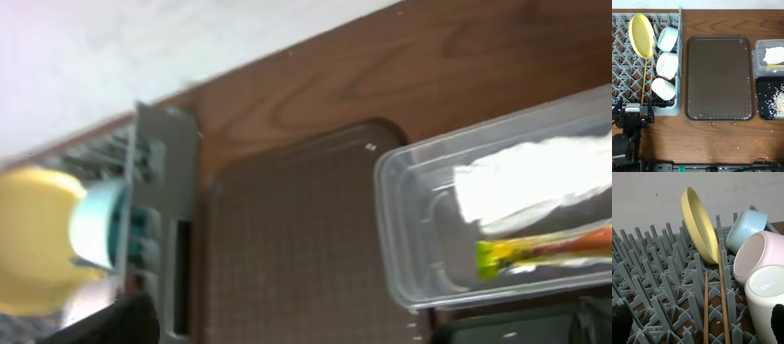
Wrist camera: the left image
The gripper needs to line up with the tub near (393,232); what side-to-side move does that take? Round it.
=> right by 3 centimeters
Need the left-right offset of the wrapper near (562,244) wrt the fingertips. Round it.
=> right by 17 centimeters
Fingertips: closer than 80 centimeters to the napkin near (569,170)?
=> yes
How far is the wrapper near (562,244) beyond where the jaws currently end, along the gripper axis? Round it.
=> approximately 23 centimeters
How far forward until the jaws are level with the tub near (393,232)? Round it.
=> approximately 23 centimeters
